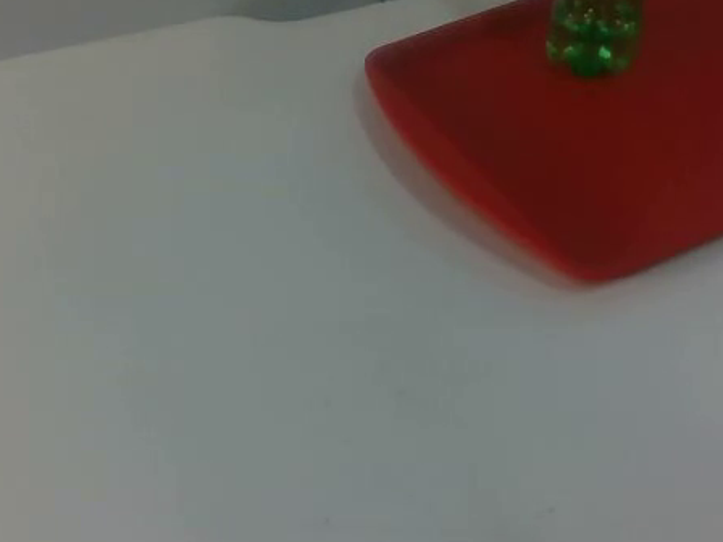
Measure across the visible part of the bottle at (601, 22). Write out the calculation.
Actual size ~ 5.8 cm
Endpoints: (552, 16), (642, 28)
Apparent size = sqrt((642 - 552)**2 + (28 - 16)**2) = 91 px
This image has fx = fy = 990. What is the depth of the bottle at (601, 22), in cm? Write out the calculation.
Depth = focal length * actual size / apparent size = 990 * 5.8 / 91 = 63.1 cm
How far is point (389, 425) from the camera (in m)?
0.49
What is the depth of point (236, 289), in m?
0.56
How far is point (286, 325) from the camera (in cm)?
53.8
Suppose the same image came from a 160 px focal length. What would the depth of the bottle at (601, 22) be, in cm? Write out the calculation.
Depth = focal length * actual size / apparent size = 160 * 5.8 / 91 = 10.2 cm
